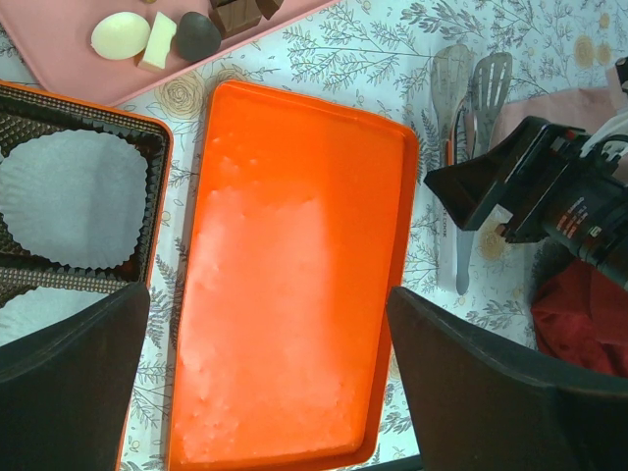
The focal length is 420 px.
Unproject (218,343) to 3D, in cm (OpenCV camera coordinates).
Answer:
(-7.9, 8.9, 34.0)

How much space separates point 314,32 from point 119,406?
0.34 metres

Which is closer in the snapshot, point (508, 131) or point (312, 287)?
point (312, 287)

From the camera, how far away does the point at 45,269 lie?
0.26m

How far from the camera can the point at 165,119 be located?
0.31 metres

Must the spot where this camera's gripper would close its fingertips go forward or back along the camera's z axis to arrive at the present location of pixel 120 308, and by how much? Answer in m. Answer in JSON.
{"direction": "back", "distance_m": 0.033}

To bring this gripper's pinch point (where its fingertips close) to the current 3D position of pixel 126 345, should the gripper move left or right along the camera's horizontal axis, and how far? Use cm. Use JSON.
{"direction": "left", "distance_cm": 4.0}

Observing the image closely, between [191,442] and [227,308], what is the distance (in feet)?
0.37

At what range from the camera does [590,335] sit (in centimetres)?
53.0

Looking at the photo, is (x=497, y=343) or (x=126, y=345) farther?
(x=126, y=345)

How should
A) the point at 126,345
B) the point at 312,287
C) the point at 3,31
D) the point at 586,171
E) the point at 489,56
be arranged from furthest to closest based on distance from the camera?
the point at 489,56 → the point at 312,287 → the point at 586,171 → the point at 3,31 → the point at 126,345

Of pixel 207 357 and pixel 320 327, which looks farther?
pixel 320 327

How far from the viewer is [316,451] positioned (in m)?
0.40

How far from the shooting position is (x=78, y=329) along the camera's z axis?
0.09 metres

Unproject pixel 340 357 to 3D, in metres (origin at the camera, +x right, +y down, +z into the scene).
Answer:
(0.025, 0.116, 0.402)

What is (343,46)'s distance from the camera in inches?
14.86

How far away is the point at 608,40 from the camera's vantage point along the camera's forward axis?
1.864 feet

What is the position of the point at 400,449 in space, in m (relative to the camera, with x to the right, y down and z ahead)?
(0.091, 0.227, 0.451)

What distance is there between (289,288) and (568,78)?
0.44 metres

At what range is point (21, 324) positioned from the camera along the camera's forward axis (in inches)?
10.03

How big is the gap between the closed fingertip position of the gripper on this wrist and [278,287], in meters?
0.22

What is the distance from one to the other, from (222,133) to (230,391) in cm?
21.2

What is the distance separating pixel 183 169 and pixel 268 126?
80mm

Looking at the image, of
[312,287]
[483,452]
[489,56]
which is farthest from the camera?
[489,56]

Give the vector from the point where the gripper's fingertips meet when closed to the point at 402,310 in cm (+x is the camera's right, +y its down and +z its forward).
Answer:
(4.3, 0.3, -1.3)

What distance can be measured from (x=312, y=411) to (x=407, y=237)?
18.6 cm

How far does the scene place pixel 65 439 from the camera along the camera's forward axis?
0.08 meters
